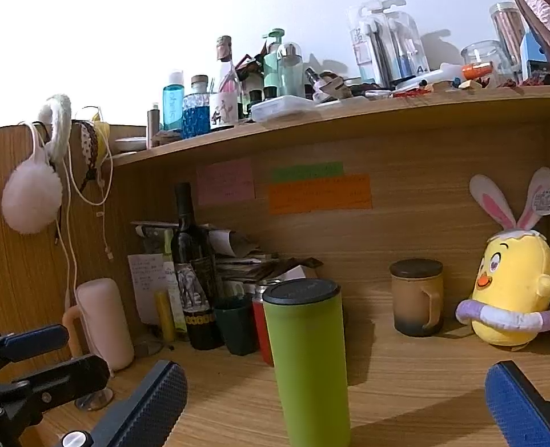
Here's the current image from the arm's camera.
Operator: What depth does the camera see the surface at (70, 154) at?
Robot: about 52.0 centimeters
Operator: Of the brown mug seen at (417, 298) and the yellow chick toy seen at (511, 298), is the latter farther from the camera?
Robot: no
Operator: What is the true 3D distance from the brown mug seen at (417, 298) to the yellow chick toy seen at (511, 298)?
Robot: about 15.6 centimeters
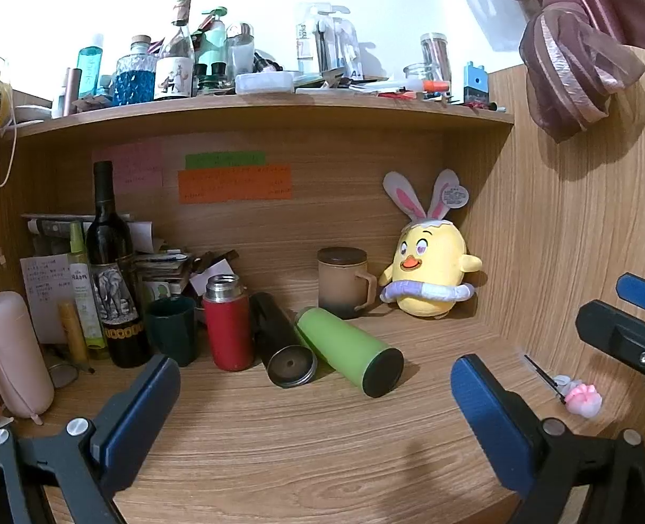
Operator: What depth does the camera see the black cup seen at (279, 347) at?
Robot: about 38.1 centimeters
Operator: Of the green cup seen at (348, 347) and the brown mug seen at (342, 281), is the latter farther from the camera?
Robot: yes
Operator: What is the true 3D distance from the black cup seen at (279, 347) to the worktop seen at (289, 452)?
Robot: about 13.3 centimeters
